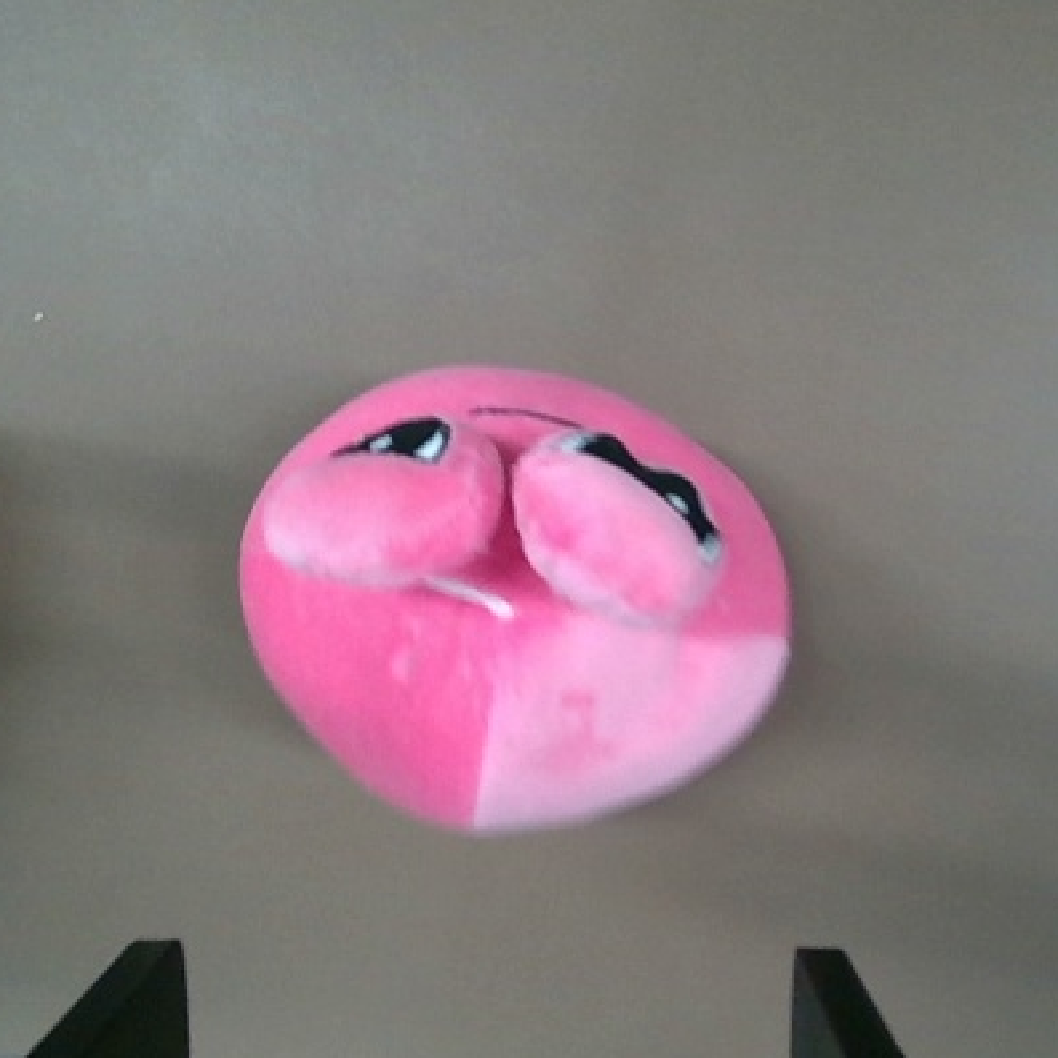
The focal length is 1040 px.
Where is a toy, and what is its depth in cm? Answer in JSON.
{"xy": [518, 595], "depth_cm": 27.2}
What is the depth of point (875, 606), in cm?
41.1
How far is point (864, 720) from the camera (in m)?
0.420
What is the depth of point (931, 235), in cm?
38.3
